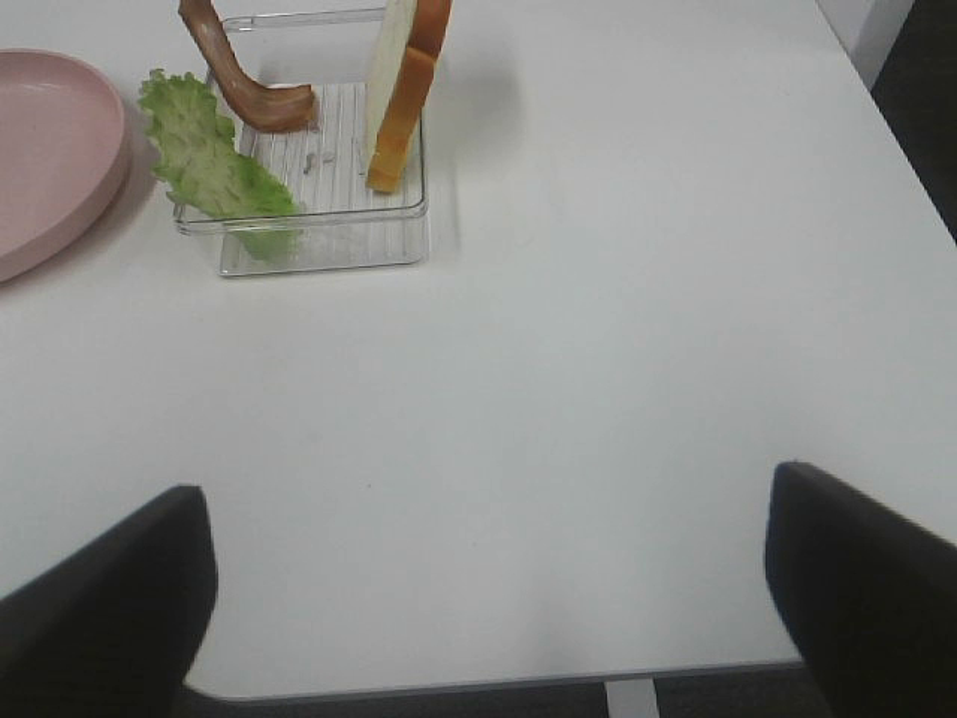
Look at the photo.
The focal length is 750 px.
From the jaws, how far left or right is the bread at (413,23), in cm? left 2.6
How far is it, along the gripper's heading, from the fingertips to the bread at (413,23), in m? 0.302
